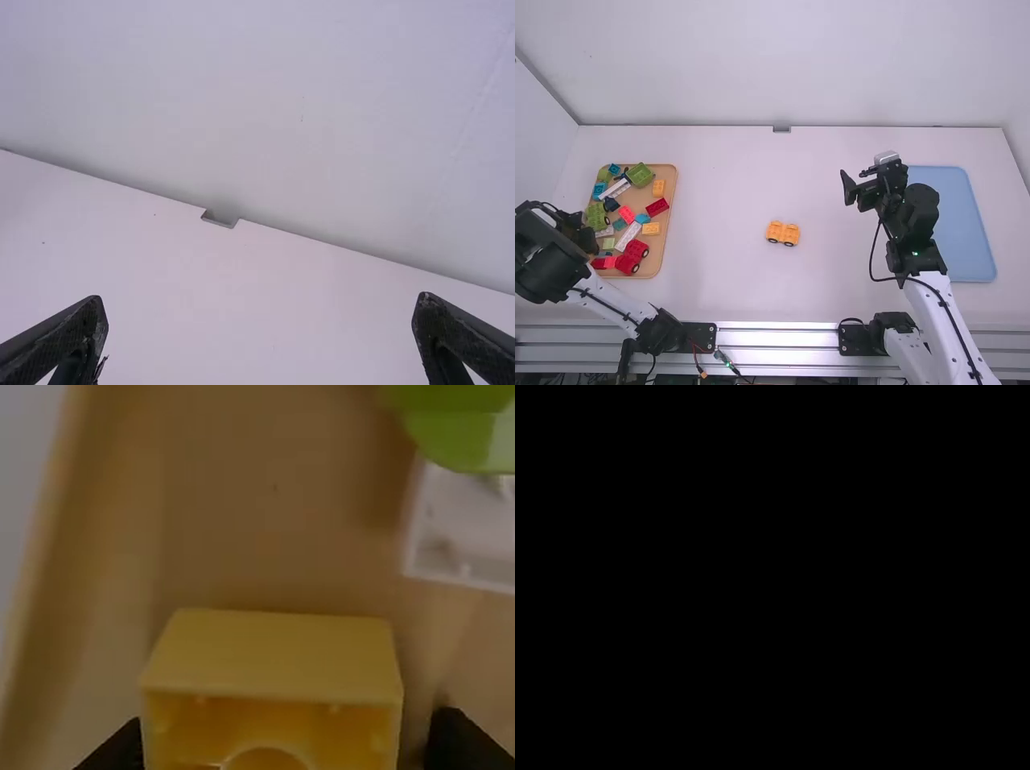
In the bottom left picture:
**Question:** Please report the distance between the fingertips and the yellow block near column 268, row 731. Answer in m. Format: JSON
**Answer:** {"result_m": 0.023}

